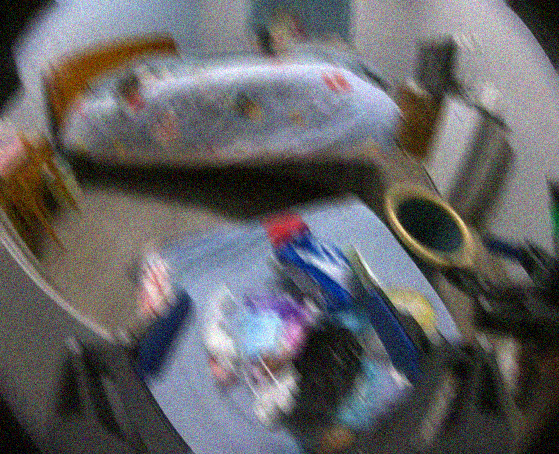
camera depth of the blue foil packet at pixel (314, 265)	300 mm.
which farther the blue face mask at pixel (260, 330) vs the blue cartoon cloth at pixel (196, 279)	The blue cartoon cloth.
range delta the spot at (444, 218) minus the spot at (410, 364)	433 mm.
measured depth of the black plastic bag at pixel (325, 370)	204 mm.
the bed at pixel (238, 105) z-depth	614 mm.
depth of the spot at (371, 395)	211 mm.
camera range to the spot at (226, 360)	230 mm.
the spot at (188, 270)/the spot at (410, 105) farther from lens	The spot at (410, 105).
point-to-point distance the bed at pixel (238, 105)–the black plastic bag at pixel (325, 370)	730 mm.
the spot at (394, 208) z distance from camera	500 mm.
